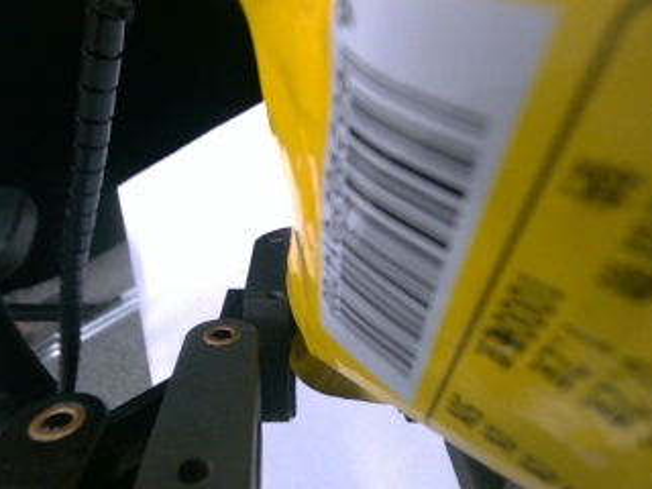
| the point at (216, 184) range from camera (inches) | 13.8 |
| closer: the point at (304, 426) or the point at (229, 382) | point at (229, 382) |
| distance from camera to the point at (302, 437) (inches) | 8.1 |
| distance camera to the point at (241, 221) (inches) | 12.3 |
